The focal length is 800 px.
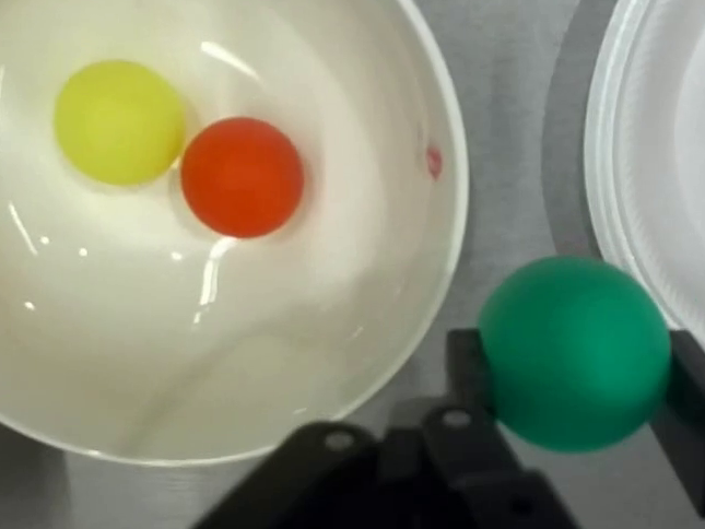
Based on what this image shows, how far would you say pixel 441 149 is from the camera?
225 mm

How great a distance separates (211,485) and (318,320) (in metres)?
0.112

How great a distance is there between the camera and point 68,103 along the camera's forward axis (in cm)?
25.5

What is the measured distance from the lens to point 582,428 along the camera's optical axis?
0.147 meters

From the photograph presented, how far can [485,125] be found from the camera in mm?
289

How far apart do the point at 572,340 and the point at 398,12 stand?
105 mm

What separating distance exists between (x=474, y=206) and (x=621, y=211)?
0.054 meters

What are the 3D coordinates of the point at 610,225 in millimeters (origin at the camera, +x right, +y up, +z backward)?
(91, 14, -276)

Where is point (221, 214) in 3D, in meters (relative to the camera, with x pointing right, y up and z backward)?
(-0.041, 0.016, -0.261)

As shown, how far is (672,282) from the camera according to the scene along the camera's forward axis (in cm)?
28.9

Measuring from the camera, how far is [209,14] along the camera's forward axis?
26.7 cm

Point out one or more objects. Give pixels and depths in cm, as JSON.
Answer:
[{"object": "green ball", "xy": [572, 354], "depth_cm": 14.6}, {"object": "red ball", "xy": [244, 177], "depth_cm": 25.6}, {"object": "white bowl", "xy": [326, 354], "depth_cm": 26.4}]

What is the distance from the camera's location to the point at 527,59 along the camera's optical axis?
281 mm

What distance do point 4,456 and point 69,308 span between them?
0.343 ft

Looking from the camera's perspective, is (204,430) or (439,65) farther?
(204,430)

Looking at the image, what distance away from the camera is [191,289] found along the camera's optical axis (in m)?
0.295

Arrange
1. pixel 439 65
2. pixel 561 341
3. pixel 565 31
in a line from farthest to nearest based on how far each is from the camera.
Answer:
pixel 565 31 > pixel 439 65 > pixel 561 341

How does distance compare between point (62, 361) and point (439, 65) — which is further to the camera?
point (62, 361)
